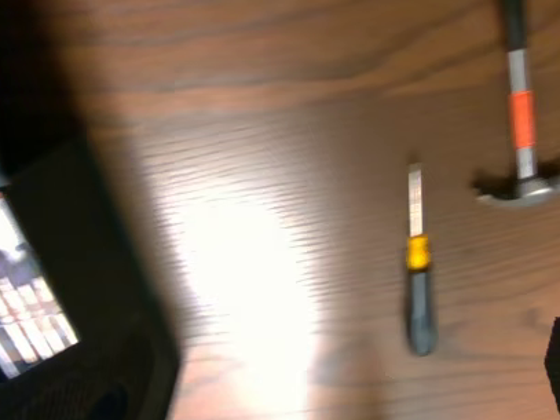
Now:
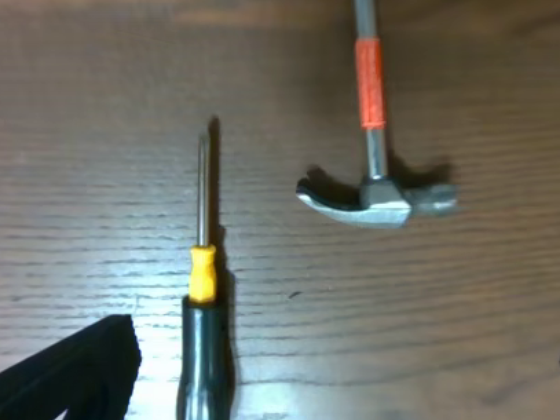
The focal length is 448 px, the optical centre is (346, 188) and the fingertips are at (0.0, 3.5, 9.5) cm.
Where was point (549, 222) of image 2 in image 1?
out of view
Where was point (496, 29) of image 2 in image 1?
out of view
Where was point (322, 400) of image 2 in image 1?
[486, 309]
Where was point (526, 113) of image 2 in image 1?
out of view
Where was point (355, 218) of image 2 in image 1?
[512, 203]
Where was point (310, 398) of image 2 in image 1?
[479, 310]
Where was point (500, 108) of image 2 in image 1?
out of view
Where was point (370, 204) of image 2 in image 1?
[522, 194]
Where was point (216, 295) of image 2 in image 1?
[426, 264]
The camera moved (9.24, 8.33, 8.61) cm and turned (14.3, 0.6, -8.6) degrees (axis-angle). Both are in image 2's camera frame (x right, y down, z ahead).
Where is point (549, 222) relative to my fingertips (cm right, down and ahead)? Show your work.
Match in image 1: out of view, so can't triangulate
Depth ≈ 20.9 cm
Right of the camera = (x − centre x) × depth ÷ focal length = (549 − 346) × 20.9 ÷ 448 = 9.5 cm
Down from the camera = (y − centre y) × depth ÷ focal length = (222 − 188) × 20.9 ÷ 448 = 1.6 cm
From the fingertips = (right, down, depth) − fingertips = (9.5, 1.6, 20.9) − (0.0, 3.5, 9.5) = (9.5, -1.9, 11.4) cm
Between the fingers? no
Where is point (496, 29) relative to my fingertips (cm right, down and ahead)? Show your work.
Match in image 1: out of view, so can't triangulate
Depth ≈ 19.1 cm
Right of the camera = (x − centre x) × depth ÷ focal length = (496 − 346) × 19.1 ÷ 448 = 6.4 cm
Down from the camera = (y − centre y) × depth ÷ focal length = (29 − 188) × 19.1 ÷ 448 = -6.8 cm
From the fingertips = (right, down, depth) − fingertips = (6.4, -6.8, 19.1) − (0.0, 3.5, 9.5) = (6.4, -10.3, 9.6) cm
Between the fingers? no
